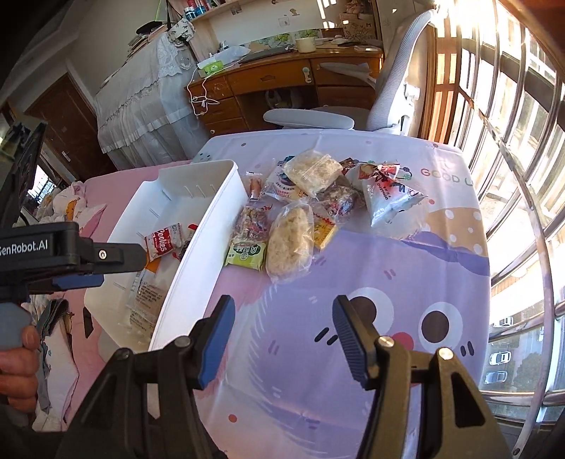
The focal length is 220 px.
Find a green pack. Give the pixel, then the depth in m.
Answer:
[245, 255], 0.300 m

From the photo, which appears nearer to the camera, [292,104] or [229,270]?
[229,270]

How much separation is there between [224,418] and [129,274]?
1.113 feet

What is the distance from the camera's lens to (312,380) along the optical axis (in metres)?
0.212

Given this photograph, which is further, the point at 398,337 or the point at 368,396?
the point at 398,337

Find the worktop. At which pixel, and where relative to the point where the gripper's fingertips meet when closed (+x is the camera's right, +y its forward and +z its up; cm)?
(353, 388), offset (7.8, 6.5, -12.8)

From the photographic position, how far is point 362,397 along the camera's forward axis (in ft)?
0.608

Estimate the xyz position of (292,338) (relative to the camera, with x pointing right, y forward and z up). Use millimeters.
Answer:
(10, 243, -115)

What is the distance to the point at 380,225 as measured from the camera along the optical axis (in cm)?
28.7

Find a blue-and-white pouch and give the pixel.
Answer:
[388,201]

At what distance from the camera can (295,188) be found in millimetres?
317

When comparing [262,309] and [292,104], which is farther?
[292,104]

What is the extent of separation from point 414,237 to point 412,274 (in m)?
0.056

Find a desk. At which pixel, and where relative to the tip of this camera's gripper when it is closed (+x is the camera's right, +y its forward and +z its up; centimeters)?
(283, 78), offset (-0.4, 73.7, 87.7)

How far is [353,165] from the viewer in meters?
0.339

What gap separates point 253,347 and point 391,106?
0.597 metres

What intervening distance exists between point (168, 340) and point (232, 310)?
17.3 centimetres

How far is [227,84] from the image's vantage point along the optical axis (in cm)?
96.3

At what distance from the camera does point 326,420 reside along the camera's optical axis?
181 millimetres

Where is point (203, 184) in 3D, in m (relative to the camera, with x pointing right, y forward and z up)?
(-0.154, 0.384, 0.112)

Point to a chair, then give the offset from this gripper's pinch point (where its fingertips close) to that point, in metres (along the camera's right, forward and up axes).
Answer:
(388,95), offset (0.248, 0.249, 0.385)

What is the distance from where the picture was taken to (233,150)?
19.15 inches
